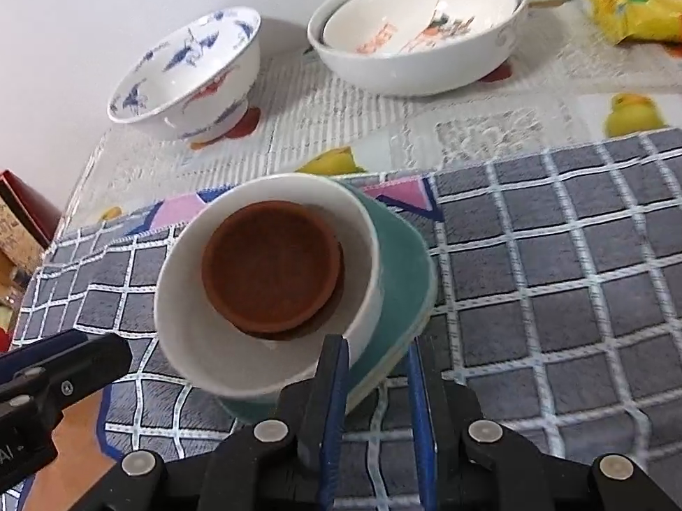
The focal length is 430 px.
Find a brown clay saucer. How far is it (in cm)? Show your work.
Position in the image: (273, 267)
Edge pixels: (225, 317), (321, 214)
Span in pixels = sqrt((321 - 225)^2 + (317 - 214)^2) = 141 px
Actual span ≈ 7.1 cm
Depth = focal length * actual span / span in pixels = 430 * 7.1 / 141 = 21.7 cm
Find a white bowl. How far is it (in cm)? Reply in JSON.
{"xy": [153, 93], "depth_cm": 41.8}
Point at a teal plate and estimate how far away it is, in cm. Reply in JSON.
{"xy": [409, 280], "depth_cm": 21.5}
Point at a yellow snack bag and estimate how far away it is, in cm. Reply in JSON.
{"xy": [634, 2], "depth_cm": 29.8}
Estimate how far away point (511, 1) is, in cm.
32.2
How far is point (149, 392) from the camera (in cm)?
24.5
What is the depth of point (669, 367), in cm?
18.4
